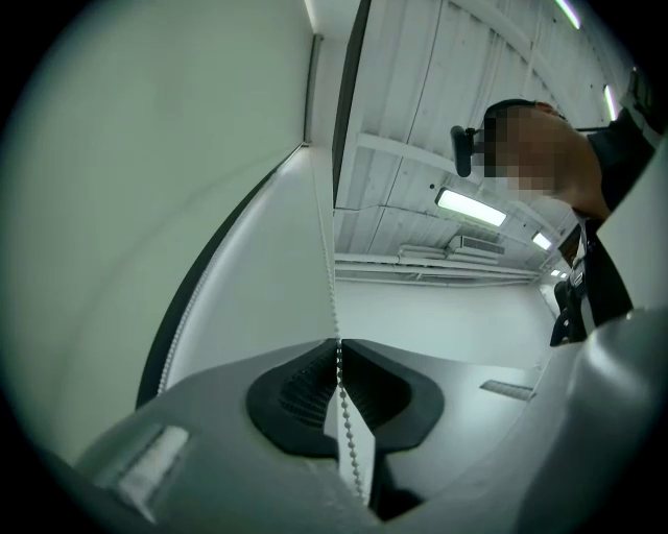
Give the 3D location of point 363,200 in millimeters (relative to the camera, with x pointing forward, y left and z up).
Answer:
(1598, -297, 669)

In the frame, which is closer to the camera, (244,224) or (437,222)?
(244,224)

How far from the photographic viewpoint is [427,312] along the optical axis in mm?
1988

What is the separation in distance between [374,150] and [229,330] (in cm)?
159.2

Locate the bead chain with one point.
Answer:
(339, 359)

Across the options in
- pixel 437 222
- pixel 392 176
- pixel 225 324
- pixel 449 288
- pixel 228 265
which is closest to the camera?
pixel 225 324

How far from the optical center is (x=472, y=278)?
2439 millimetres

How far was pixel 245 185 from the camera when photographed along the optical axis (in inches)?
12.93

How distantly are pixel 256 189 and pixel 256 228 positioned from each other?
0.17 meters

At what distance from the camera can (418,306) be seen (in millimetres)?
2033

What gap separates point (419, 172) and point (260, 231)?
166.3 centimetres

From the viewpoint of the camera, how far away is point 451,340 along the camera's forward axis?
1741mm

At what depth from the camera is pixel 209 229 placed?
22.4cm

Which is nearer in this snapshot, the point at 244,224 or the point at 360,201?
the point at 244,224

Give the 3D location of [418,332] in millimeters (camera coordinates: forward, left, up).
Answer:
(1778, -1044, -877)

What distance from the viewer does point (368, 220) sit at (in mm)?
1785

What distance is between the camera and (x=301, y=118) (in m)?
0.70

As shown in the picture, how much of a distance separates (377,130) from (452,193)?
872 mm
